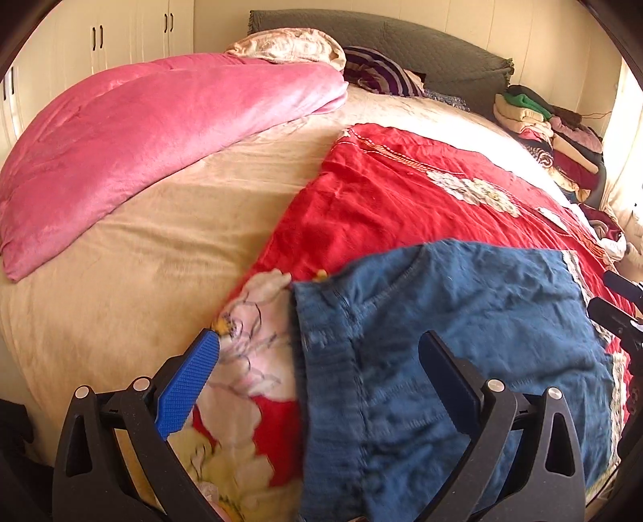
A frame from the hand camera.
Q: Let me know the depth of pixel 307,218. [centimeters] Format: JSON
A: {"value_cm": 24.3}
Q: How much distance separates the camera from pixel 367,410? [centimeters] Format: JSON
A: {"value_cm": 13.2}
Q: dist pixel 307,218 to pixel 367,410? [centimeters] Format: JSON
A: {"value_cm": 18.1}
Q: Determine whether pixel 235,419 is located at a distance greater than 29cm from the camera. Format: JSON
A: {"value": false}
